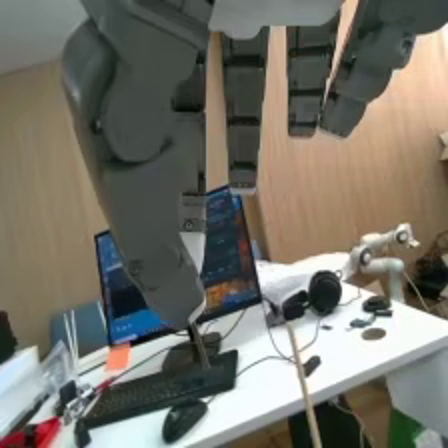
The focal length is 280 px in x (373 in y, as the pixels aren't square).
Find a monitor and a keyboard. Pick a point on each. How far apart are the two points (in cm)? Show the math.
Monitor: at (229, 275), depth ≈ 93.5 cm
Keyboard: at (149, 395), depth ≈ 76.1 cm
Offset in the image plane ≈ 32.1 cm
Depth offset = 93.5 - 76.1 = 17.4 cm
Total distance = √(offset in the image plane² + depth offset²) = √(32.1² + 17.4²) = 36.5 cm
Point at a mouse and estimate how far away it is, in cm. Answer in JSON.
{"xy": [183, 417], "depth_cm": 59.5}
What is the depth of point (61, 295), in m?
2.569
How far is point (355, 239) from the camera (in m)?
2.567
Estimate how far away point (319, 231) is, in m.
2.517
